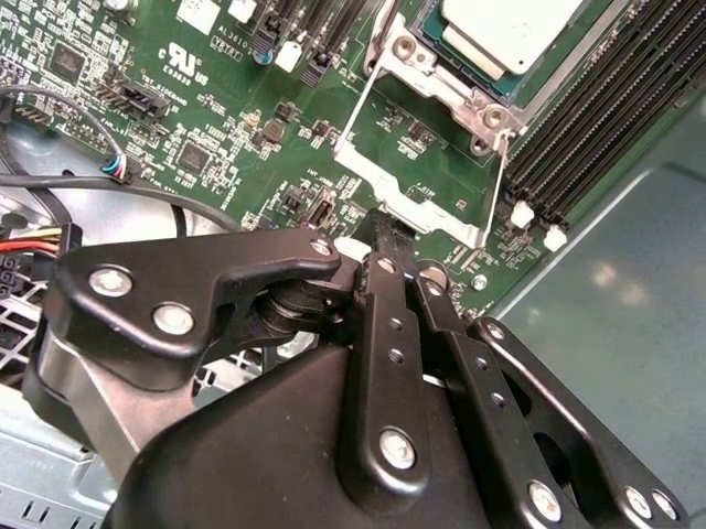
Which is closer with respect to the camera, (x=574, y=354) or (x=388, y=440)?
(x=388, y=440)

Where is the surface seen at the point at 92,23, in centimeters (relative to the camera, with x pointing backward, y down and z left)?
(-16.6, -9.2, 10.0)

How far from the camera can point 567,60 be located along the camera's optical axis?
0.564 feet

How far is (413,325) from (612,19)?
6.02 inches

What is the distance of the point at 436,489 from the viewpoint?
6.7 cm

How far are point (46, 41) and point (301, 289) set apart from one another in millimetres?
151

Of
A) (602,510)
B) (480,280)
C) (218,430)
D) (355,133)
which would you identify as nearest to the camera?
(218,430)

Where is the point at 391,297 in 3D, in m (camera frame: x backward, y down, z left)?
(-0.107, 0.009, -0.010)

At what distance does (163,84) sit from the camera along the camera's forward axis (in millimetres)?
176

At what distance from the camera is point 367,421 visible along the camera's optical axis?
2.57 inches

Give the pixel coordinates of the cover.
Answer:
[397,196]

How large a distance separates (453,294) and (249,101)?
0.134 meters

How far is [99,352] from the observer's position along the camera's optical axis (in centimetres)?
6.7

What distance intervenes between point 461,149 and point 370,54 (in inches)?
2.19

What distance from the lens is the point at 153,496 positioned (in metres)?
0.049

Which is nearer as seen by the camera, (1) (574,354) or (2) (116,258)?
(2) (116,258)

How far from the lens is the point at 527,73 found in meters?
0.173

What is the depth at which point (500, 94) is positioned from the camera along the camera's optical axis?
0.175 metres
